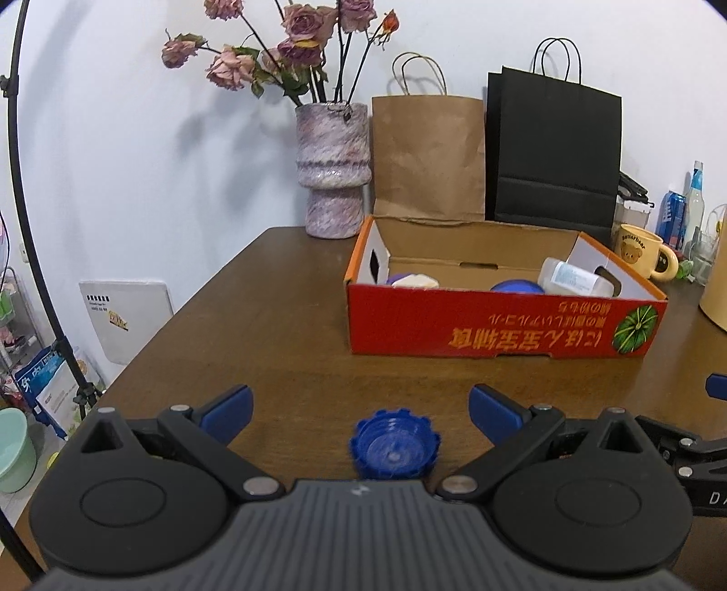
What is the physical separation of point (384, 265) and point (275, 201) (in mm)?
376

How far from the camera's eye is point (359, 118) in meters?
0.510

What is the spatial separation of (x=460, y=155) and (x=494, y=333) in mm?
401

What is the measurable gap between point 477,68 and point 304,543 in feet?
2.376

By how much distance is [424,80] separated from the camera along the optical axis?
0.545m

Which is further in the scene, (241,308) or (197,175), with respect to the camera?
(197,175)

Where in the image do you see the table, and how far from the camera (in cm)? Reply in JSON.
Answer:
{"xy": [273, 346], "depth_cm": 31.9}

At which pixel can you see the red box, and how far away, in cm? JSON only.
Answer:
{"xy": [500, 325], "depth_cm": 27.3}

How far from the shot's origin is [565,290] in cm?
34.3

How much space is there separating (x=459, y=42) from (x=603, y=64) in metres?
0.339

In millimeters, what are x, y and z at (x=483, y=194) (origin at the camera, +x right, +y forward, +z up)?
(222, 569, 199)

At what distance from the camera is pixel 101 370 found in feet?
3.457

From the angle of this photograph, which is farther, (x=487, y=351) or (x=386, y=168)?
(x=386, y=168)

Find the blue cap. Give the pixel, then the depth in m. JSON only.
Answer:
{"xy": [394, 451], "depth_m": 0.197}

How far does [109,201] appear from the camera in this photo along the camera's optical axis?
721 mm

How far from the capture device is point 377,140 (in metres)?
0.580

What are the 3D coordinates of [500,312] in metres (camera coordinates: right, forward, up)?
(0.115, 0.266, -0.008)

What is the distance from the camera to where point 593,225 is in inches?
20.52

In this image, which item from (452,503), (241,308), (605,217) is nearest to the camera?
(452,503)

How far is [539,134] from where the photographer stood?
473 millimetres
